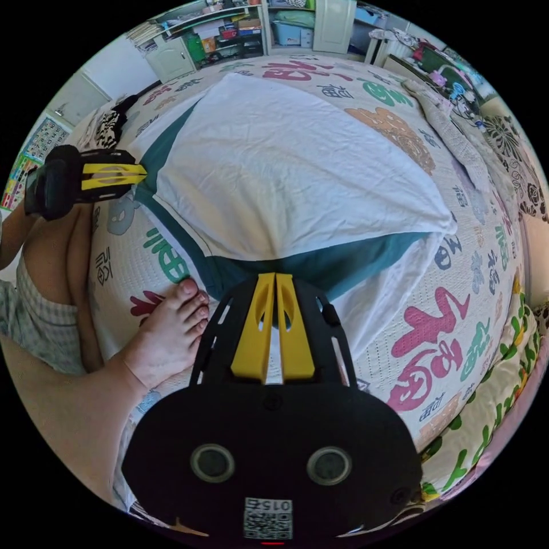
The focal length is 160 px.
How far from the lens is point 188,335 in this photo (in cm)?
17.1

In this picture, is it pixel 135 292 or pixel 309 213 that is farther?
pixel 135 292

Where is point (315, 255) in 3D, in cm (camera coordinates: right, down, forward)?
(3.8, -2.3, 15.0)

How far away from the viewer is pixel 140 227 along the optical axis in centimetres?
16.8

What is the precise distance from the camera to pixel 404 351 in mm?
144

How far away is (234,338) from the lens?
0.234ft

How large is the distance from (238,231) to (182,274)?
8.6 cm

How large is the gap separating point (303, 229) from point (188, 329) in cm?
17.2

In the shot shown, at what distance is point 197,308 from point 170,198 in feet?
0.468

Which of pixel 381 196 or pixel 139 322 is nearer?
pixel 381 196

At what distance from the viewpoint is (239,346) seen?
68mm

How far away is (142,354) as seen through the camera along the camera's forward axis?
5.73 inches

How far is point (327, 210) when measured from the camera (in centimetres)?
14.9

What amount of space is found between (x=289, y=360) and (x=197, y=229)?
162mm

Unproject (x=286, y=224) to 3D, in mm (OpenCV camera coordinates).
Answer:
(10, -54, 152)

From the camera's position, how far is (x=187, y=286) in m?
0.170

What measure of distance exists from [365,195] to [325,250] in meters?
0.084

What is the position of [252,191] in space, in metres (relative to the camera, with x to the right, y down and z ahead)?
(-0.025, -0.094, 0.155)

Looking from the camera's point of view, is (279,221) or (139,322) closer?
(279,221)

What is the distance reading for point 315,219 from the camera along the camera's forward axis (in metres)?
0.150

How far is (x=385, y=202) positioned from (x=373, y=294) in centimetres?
10.8
